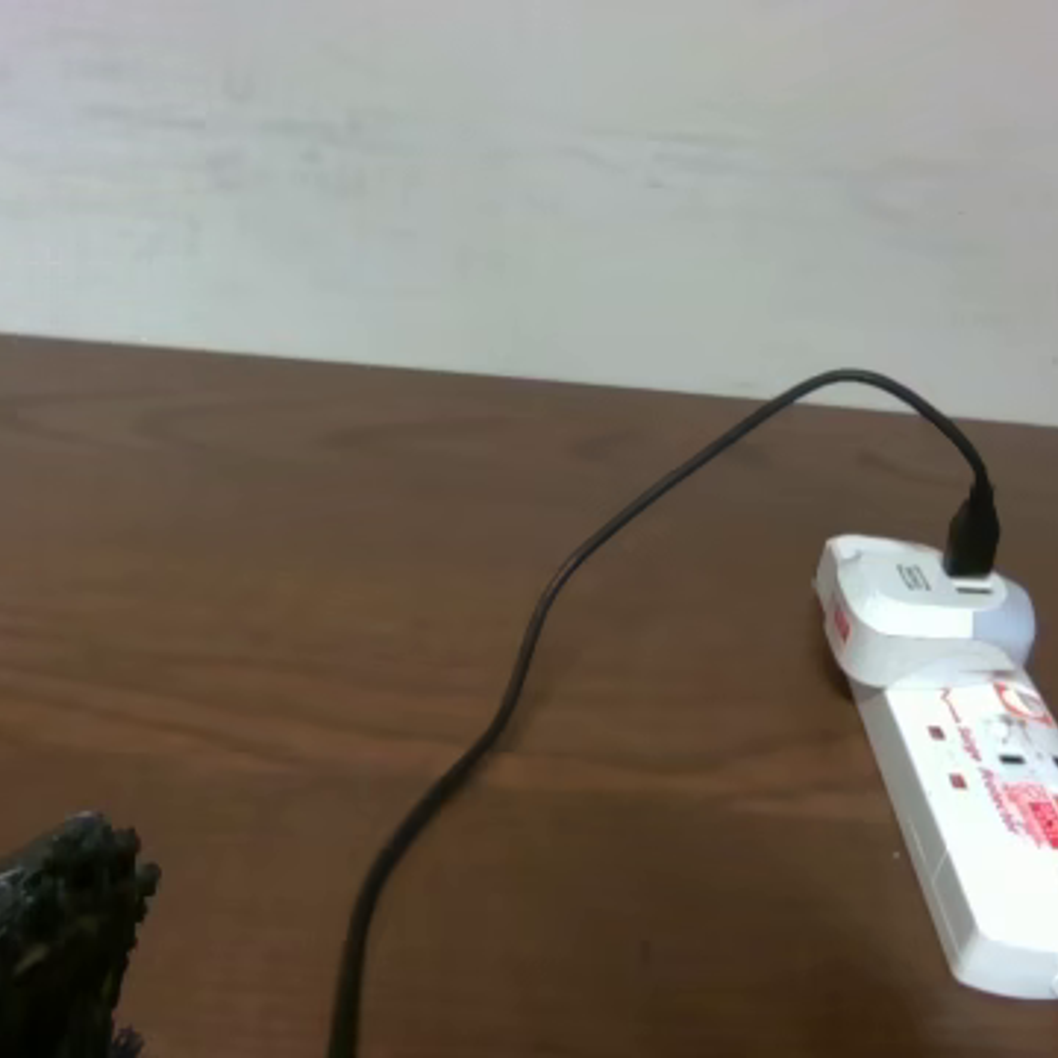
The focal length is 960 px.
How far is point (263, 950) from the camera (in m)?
0.263
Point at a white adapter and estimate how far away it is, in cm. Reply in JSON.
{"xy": [930, 633], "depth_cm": 33.3}
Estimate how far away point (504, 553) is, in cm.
44.5
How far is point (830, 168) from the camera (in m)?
0.555
